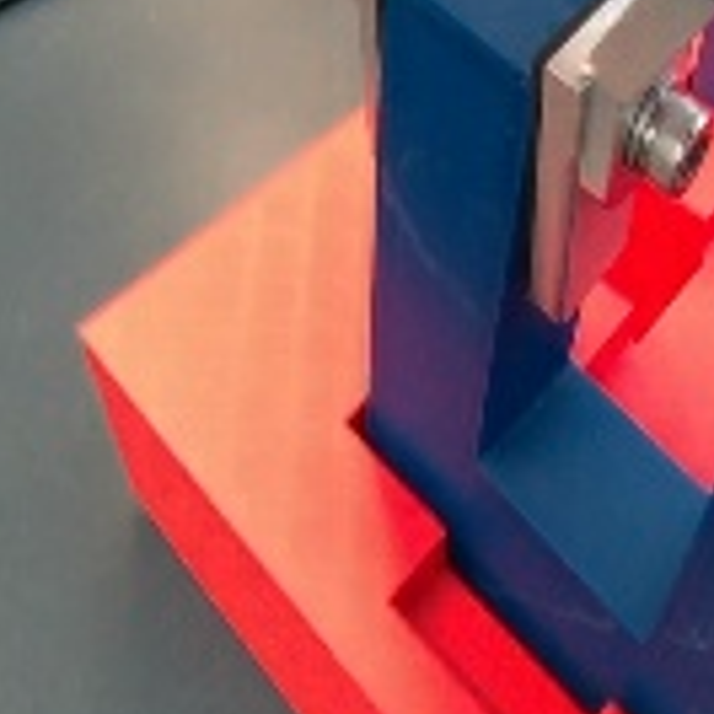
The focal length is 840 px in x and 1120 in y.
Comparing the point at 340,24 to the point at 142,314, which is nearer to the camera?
the point at 142,314

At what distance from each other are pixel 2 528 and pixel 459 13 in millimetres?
186

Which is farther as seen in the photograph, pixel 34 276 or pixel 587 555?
pixel 34 276

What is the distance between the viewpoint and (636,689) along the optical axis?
144 millimetres

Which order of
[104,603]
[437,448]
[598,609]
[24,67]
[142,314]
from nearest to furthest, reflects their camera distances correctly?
[598,609], [437,448], [142,314], [104,603], [24,67]

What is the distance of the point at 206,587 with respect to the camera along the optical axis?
227 millimetres

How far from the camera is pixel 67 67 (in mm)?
366

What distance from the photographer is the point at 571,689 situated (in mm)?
159

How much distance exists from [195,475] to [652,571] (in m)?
0.10

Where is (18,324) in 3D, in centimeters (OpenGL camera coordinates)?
(-11.1, 0.8, -28.9)

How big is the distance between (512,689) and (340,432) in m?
0.06

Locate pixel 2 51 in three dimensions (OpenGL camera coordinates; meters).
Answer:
(-0.150, 0.098, -0.375)

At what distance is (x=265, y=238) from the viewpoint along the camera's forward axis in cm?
22.2

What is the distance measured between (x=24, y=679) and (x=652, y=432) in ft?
0.54

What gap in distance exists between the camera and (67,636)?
22.8cm

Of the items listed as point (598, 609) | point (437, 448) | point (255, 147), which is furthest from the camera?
point (255, 147)

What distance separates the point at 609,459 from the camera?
15.9cm

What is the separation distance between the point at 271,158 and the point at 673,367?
0.18 metres

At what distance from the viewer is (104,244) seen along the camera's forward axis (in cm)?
30.7

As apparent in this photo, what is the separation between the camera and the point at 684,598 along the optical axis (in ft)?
0.42

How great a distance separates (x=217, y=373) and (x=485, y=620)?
0.247 feet

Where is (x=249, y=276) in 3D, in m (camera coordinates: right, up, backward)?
(-0.026, 0.015, -0.215)

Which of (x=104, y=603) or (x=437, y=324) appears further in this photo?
(x=104, y=603)
